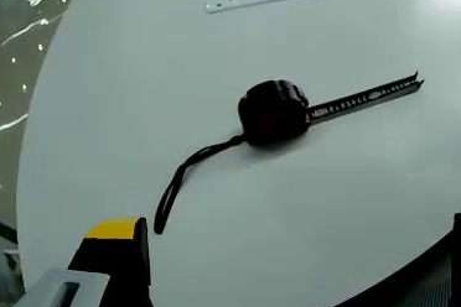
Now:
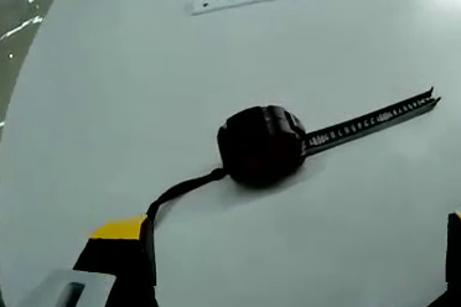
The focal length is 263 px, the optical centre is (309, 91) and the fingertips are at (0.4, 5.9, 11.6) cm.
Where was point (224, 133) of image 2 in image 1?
[245, 102]
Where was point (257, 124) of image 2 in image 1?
[271, 93]
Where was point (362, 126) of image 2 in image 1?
[356, 103]
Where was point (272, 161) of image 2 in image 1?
[282, 126]
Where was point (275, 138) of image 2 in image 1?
[287, 104]
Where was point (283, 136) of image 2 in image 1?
[292, 102]
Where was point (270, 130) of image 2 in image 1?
[282, 97]
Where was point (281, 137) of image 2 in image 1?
[291, 101]
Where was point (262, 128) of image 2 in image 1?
[275, 95]
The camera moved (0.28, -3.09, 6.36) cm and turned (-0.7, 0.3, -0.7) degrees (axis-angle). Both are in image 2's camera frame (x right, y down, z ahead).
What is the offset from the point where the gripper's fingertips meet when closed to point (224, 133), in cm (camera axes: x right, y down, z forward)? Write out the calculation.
Match in image 1: (245, 102)
Lens distortion: small
Without the rotation = (245, 102) rotated by (0.7, -0.3, 0.7) degrees = (243, 98)
Disparity in y = 98 - 133 = -35 px
Pixels from centre = 98 - 91 = 7 px
Depth = (focal length * move down - pixels from centre * move ahead) / disparity = (263 * (-3.09) - 7 * 6.36) / (-35) = (-812.67 - 44.52) / (-35) = -857.19 / (-35) = 24.5 cm
Right of the camera ~ -8.3 cm
Down from the camera ~ 4.1 cm
Offset = (right, down, depth) - fingertips = (-8.3, 4.1, 24.5) - (0.4, 5.9, 11.6) = (-8.7, -1.8, 12.9) cm
Between the fingers? no
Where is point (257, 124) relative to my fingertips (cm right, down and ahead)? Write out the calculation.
Match in image 1: (271, 93)
Lens distortion: small
Without the rotation = (271, 93) rotated by (0.7, -0.3, 0.7) degrees = (270, 89)
Disparity in y = 89 - 124 = -35 px
Pixels from centre = 89 - 91 = -2 px
Depth = (focal length * move down - pixels from centre * move ahead) / disparity = (263 * (-3.09) - (-2) * 6.36) / (-35) = (-812.67 - (-12.72)) / (-35) = -799.95 / (-35) = 22.9 cm
Right of the camera ~ -4.7 cm
Down from the camera ~ 3.0 cm
Offset = (right, down, depth) - fingertips = (-4.7, 3.0, 22.9) - (0.4, 5.9, 11.6) = (-5.1, -2.9, 11.3) cm
Between the fingers? no
